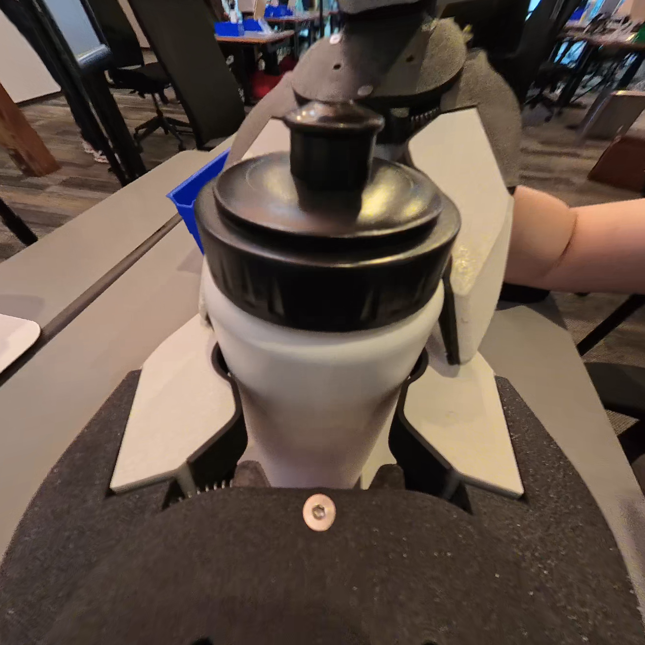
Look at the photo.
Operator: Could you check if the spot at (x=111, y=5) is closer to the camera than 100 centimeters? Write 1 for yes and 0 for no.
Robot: 0
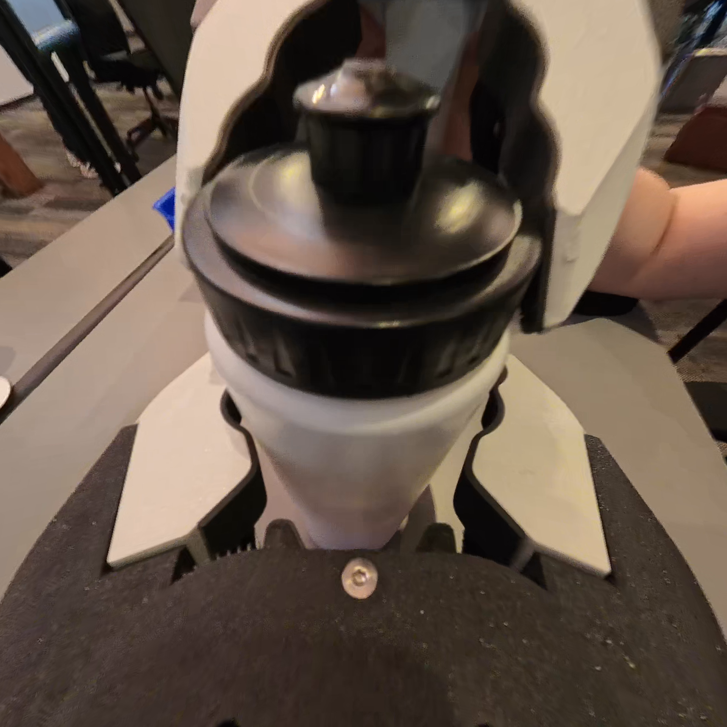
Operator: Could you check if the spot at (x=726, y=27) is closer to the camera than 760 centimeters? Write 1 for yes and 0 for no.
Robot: 1
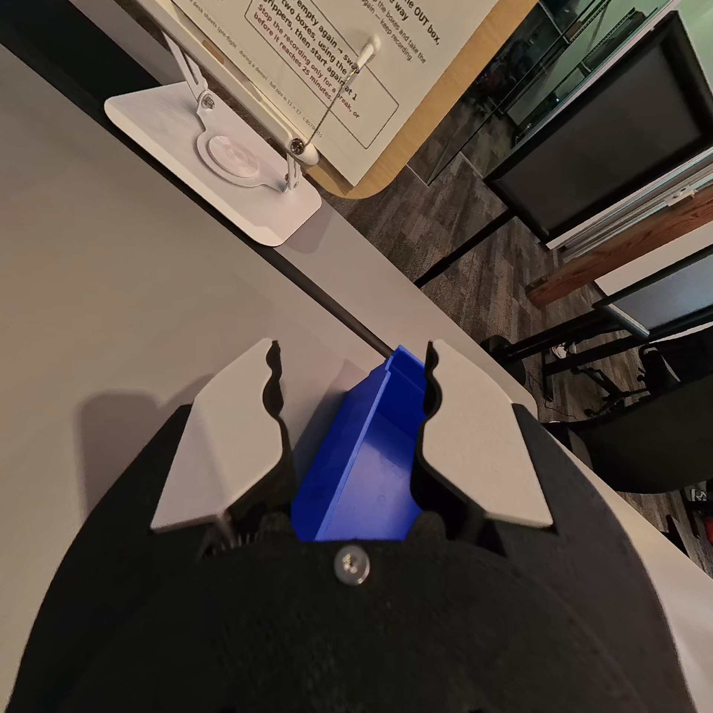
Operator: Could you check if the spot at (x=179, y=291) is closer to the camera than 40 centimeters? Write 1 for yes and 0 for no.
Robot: 1
